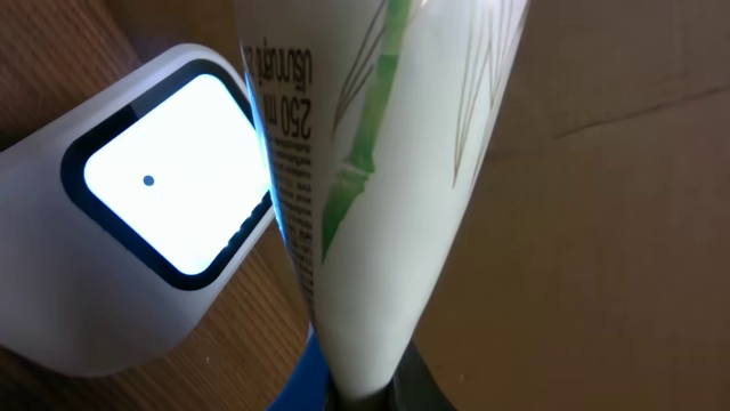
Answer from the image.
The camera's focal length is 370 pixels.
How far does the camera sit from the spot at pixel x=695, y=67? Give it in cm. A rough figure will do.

19 centimeters.

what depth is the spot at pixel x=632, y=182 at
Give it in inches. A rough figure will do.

9 inches.

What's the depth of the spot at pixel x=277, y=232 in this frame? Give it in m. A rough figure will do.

0.32 meters.

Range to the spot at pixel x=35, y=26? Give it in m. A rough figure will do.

0.19 meters.

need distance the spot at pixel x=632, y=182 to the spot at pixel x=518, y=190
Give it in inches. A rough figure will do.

3 inches.

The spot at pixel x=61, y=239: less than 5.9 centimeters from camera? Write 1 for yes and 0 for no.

0

